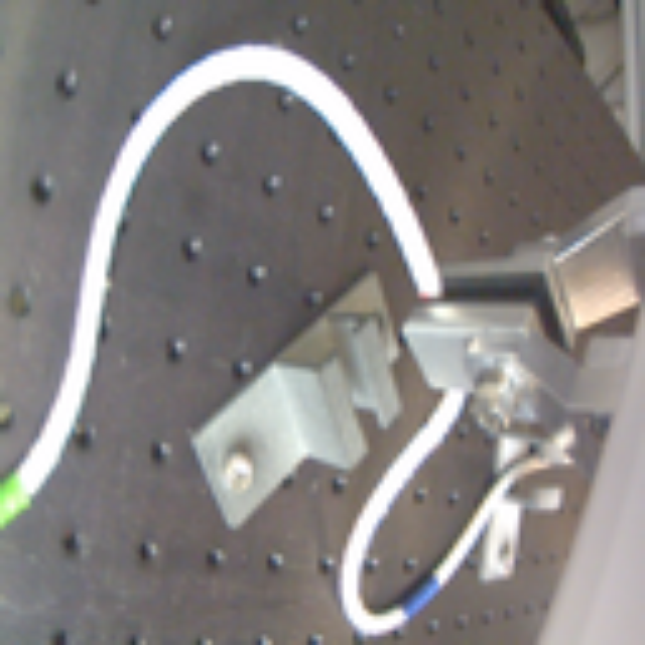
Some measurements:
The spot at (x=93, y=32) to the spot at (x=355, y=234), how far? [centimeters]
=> approx 11.3 centimeters
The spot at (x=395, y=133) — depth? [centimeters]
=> It's 22.4 centimeters away.
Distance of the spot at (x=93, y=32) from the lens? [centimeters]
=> It's roughly 14.5 centimeters from the lens.
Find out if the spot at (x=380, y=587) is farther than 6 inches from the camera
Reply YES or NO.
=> YES
